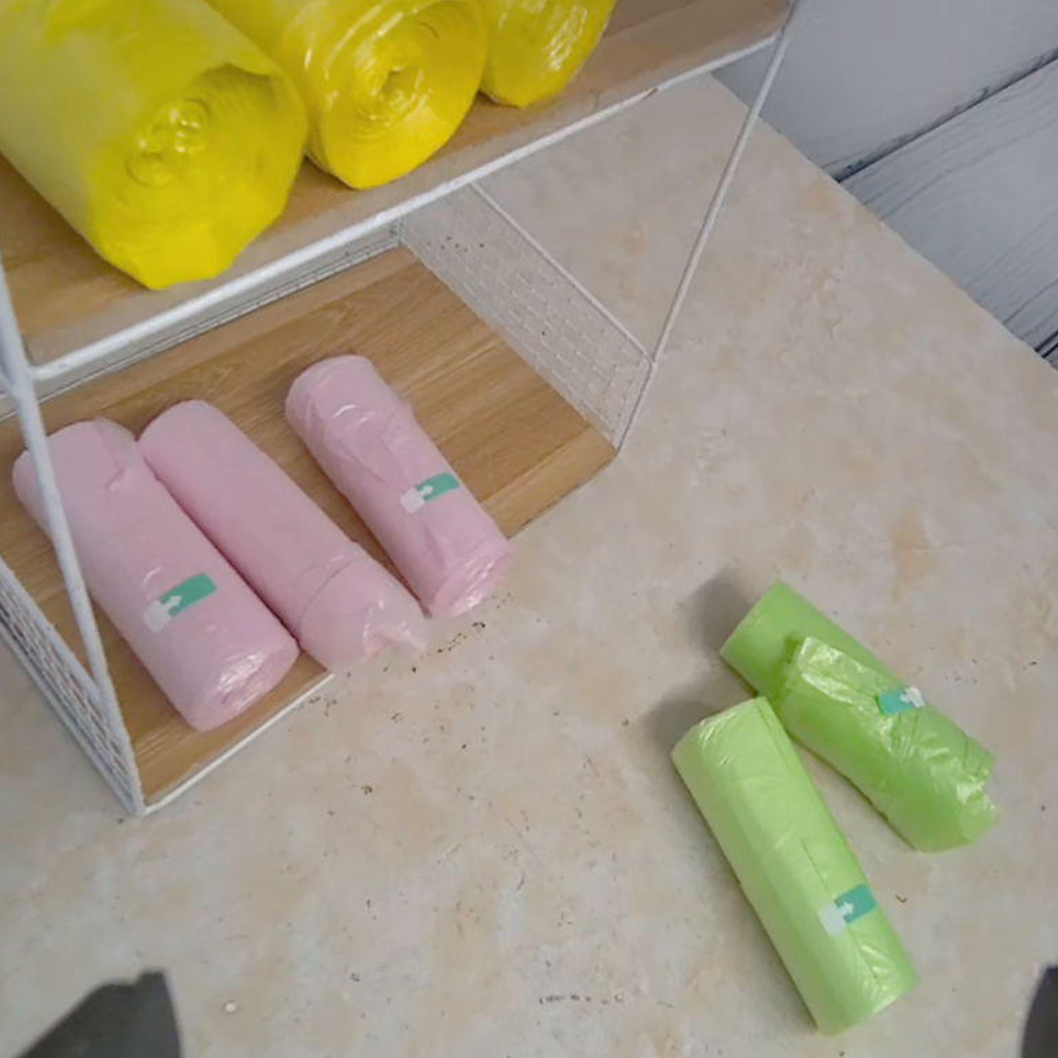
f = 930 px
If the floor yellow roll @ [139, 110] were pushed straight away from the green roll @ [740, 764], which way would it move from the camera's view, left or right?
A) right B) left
B) left
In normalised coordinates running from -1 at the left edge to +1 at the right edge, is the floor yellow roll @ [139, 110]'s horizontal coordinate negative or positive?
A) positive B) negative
B) negative
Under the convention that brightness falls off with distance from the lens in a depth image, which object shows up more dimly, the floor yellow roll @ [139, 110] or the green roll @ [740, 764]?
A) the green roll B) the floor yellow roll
A) the green roll
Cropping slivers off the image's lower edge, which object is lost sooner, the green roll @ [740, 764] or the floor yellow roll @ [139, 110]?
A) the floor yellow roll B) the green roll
B) the green roll
